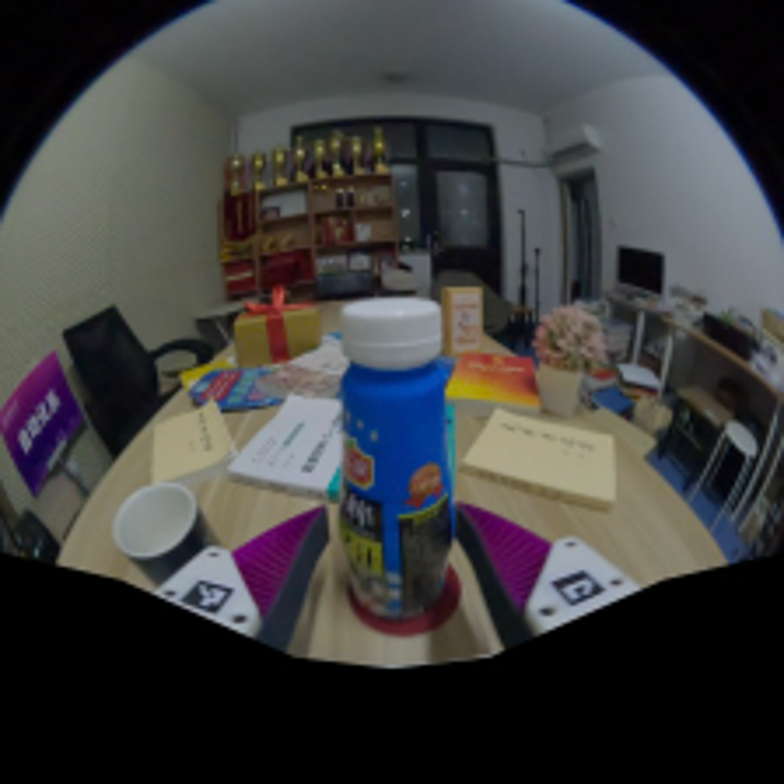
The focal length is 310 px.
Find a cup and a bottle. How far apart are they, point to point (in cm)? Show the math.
Cup: at (159, 526), depth ≈ 17.4 cm
Bottle: at (397, 456), depth ≈ 11.8 cm
Difference in the image plane ≈ 21.3 cm
Depth difference = 17.4 - 11.8 = 5.6 cm
Straight-line distance = sqrt(difference in the image plane^2 + depth difference^2) = sqrt(21.3^2 + 5.6^2) = 22.0 cm
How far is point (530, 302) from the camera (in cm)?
330.1
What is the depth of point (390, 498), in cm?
12.5
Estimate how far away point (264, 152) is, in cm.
218.6
